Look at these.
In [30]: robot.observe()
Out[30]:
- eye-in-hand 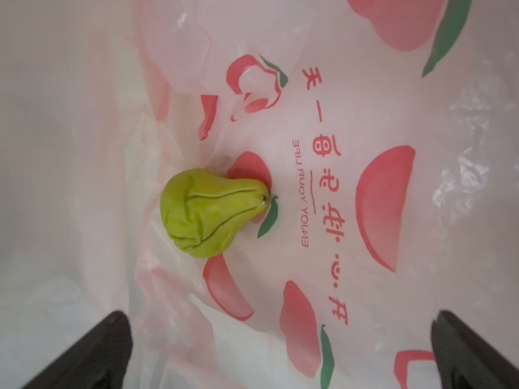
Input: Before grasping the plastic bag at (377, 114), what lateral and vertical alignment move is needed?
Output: 2.1 in right and 1.4 in up
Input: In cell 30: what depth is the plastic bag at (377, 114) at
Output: 6.3 in
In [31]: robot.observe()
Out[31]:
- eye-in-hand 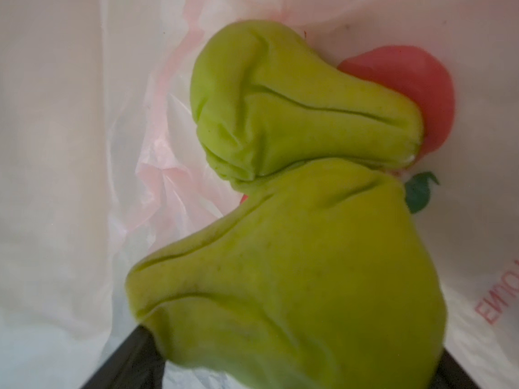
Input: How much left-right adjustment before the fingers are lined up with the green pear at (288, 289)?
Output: 0.1 in right
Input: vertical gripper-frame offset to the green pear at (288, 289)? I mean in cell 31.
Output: 1.2 in up
